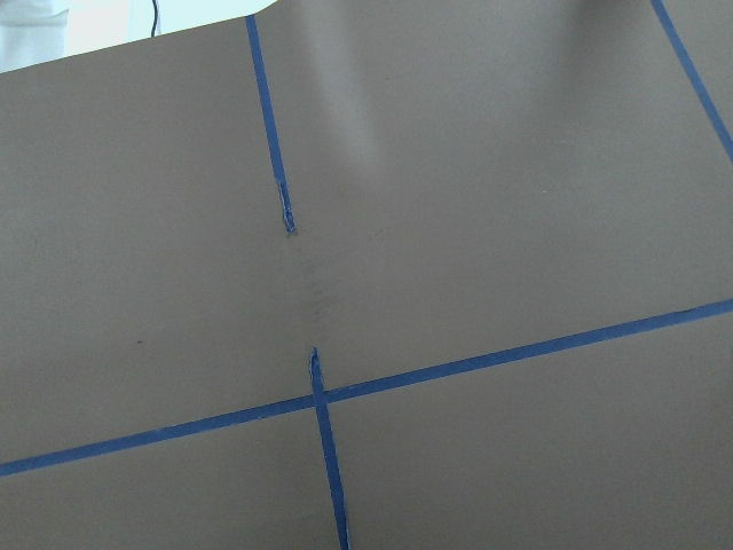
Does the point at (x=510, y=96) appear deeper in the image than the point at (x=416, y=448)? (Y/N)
Y
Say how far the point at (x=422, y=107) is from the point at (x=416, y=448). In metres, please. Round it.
The vector from the point at (x=422, y=107) to the point at (x=416, y=448) has a length of 0.31 m.
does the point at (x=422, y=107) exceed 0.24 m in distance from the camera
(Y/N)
Y
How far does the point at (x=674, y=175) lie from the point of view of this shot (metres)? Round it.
The camera sees the point at (x=674, y=175) at a depth of 0.47 m.
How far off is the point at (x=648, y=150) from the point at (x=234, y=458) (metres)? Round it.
A straight line from the point at (x=234, y=458) to the point at (x=648, y=150) would be 0.45 m long.
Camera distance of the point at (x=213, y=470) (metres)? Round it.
The point at (x=213, y=470) sits 0.42 m from the camera.
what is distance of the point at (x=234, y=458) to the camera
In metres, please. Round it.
The range from the camera to the point at (x=234, y=458) is 0.42 m.
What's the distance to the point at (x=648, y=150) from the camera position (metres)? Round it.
By my estimate, the point at (x=648, y=150) is 0.48 m from the camera.
